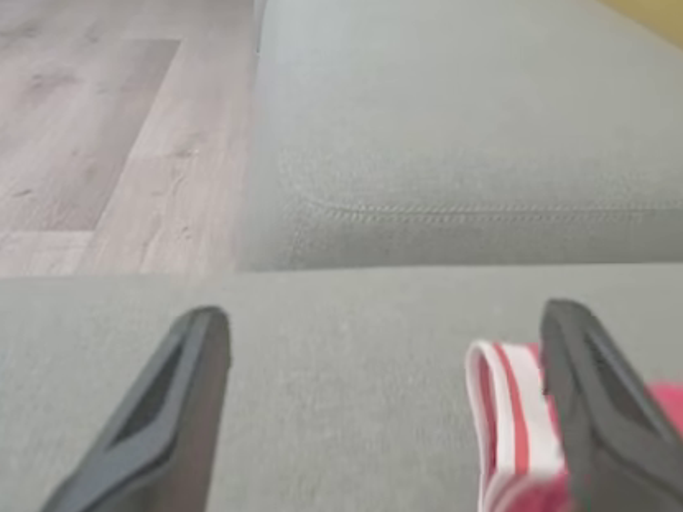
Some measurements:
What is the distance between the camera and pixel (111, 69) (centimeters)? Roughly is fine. 208 centimeters.
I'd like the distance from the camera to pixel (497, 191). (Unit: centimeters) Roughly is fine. 63 centimeters.
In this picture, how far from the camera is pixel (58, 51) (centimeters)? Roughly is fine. 224 centimeters.
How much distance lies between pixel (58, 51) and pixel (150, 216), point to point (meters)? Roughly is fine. 1.12 meters.
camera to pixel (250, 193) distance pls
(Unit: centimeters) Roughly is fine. 72 centimeters.
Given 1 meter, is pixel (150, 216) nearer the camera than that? No.
